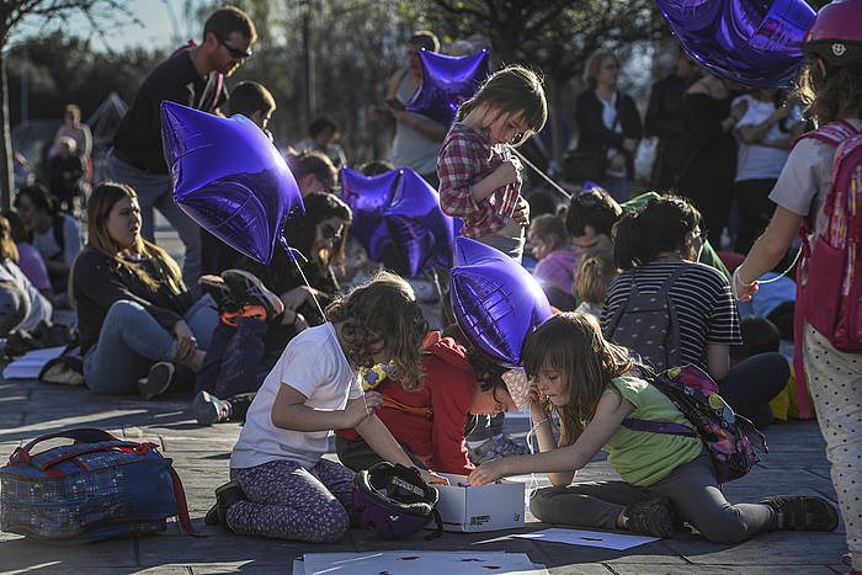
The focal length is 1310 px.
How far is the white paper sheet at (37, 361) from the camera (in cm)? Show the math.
Edge pixels: (5, 379), (65, 346)
True size: about 41.9 cm
Size in the image = sqrt((65 - 5)^2 + (379 - 346)^2) = 68 px
Depth = focal length * true size / size in the image = 1310 * 41.9 / 68 = 807.2 cm
